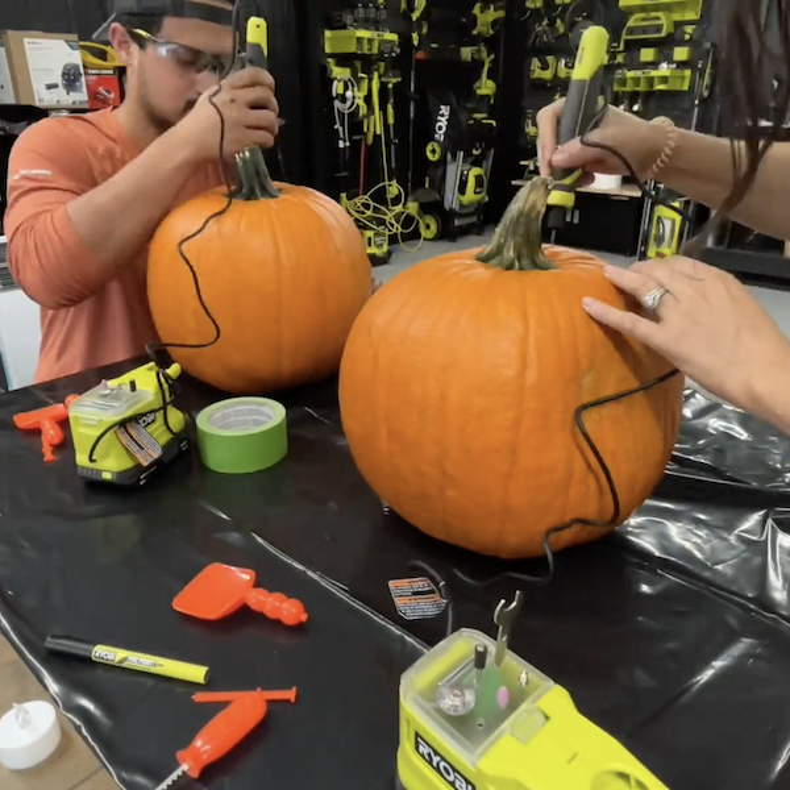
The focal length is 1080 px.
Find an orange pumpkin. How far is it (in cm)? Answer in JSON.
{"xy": [503, 395], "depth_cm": 87.0}
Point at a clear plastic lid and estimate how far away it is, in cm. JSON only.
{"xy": [474, 694], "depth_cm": 69.6}
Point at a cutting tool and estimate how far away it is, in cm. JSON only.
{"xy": [578, 117], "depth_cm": 92.9}
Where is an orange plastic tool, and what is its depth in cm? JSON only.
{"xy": [235, 595], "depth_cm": 86.7}
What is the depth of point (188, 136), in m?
1.225
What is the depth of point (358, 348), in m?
0.949
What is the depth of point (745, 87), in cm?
87.7
